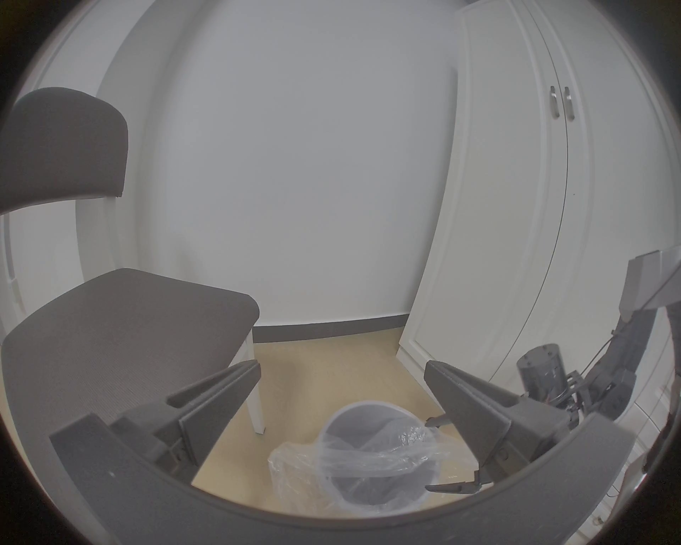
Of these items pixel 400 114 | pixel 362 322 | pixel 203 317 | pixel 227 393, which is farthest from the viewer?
pixel 362 322

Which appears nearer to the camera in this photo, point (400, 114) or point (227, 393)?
point (227, 393)

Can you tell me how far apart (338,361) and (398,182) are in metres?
0.813

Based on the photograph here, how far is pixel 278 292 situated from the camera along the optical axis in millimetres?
704

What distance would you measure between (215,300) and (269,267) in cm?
41.9

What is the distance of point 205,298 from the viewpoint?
242 millimetres

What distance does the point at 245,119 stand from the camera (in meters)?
0.438

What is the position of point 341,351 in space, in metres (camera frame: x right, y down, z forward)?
(0.005, 0.362, 0.804)

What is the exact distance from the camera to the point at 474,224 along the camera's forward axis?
1.582 ft

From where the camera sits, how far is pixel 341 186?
64.4cm

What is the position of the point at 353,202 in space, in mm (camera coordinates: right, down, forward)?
(51, -275, 684)

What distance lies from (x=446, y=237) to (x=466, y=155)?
300 mm

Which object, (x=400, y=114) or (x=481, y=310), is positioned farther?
(x=400, y=114)

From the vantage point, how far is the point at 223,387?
6.1cm

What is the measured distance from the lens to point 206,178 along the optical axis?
46.5cm

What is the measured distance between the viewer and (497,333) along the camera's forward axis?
0.400m

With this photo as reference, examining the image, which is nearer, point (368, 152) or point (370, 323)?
point (368, 152)

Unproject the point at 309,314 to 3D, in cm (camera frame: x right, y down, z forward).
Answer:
(-13.8, 18.5, 79.4)

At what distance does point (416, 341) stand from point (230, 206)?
856 mm

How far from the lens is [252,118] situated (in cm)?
44.5

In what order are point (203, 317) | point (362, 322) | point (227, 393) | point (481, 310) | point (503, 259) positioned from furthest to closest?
point (362, 322) > point (481, 310) > point (503, 259) > point (203, 317) > point (227, 393)

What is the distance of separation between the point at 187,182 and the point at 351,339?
3.111ft

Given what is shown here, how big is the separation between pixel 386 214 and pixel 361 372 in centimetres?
68.0
